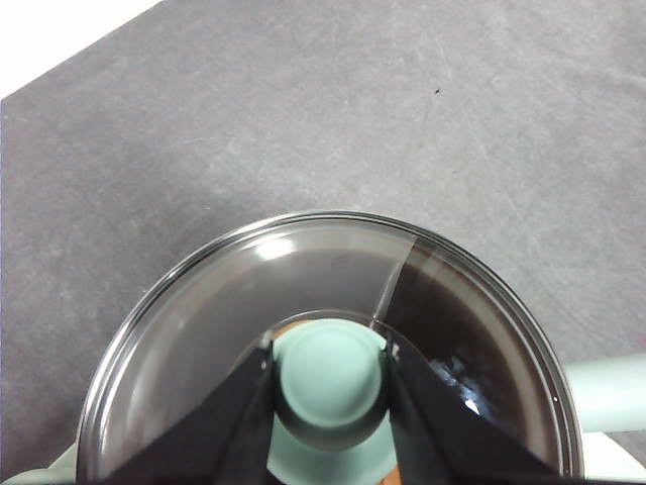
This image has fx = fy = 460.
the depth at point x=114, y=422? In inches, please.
Seen from the camera, point x=114, y=422 lies at a depth of 5.9 in.

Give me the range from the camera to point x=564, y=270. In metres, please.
The z-distance from the camera to point x=564, y=270 is 0.339 m.

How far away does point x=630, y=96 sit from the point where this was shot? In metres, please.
Point x=630, y=96 is at a depth of 0.419 m.

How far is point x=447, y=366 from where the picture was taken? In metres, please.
The estimated depth of point x=447, y=366 from the camera is 0.161 m.

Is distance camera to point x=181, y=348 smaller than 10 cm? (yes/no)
no

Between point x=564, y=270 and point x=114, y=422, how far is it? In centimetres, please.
A straight line from point x=114, y=422 to point x=564, y=270 would be 31.0 cm long.

